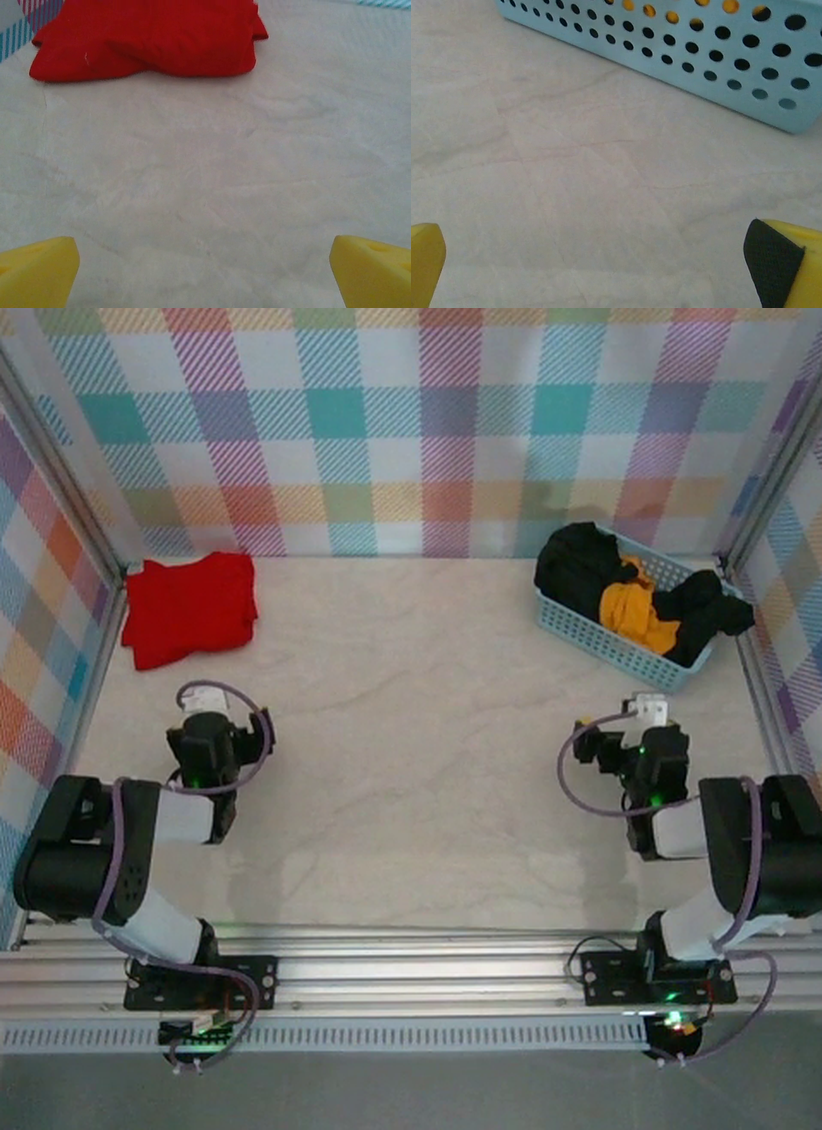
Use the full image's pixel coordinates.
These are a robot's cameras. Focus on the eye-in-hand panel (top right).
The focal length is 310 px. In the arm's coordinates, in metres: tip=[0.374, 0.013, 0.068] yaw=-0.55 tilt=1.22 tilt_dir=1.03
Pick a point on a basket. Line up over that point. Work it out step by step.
Basket: at (656, 29)
Spot straight below the gripper: (600, 289)
Gap right in the image ≈ 0.040 m
Gap up in the image ≈ 0.136 m
Image right, in the arm's axes = (cos(yaw), sin(yaw)) = (cos(-0.55), sin(-0.55)) = (0.853, -0.523)
Image up, in the arm's axes = (-sin(yaw), cos(yaw)) = (0.523, 0.853)
Move = gap right × image right + gap up × image up = 0.040 × (0.853, -0.523) + 0.136 × (0.523, 0.853) = (0.105, 0.095) m
New position = tip + move = (0.374, 0.013) + (0.105, 0.095) = (0.479, 0.108) m
Length of the move = √(0.105² + 0.095²) = 0.142 m
Lined up before moving (within 0.02 m)? 0.142 ≥ 0.02, so no
